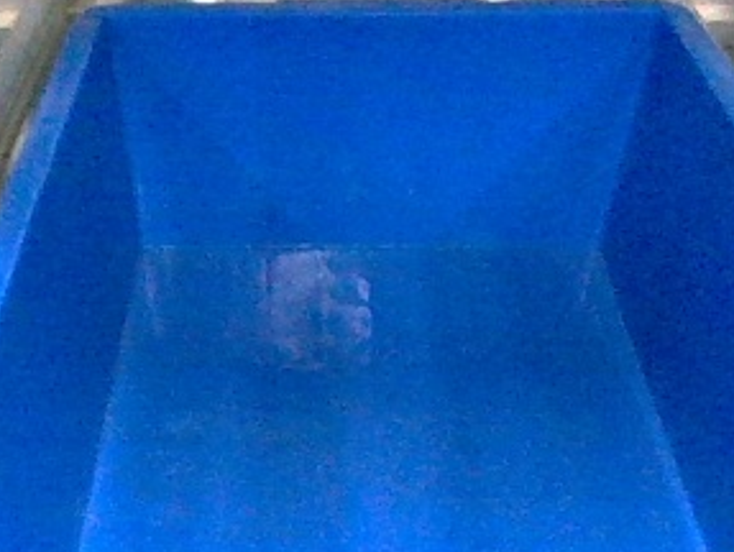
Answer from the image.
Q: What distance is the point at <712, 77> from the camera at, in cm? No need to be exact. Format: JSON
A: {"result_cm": 58}
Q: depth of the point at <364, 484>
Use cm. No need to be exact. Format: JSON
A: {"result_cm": 56}
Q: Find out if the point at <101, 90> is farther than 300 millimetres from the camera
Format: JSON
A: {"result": true}
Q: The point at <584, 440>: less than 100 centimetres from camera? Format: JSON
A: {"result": true}
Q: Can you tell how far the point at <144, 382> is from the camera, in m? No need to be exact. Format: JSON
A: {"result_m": 0.62}
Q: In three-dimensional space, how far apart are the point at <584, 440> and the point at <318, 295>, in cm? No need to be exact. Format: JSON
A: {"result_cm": 20}
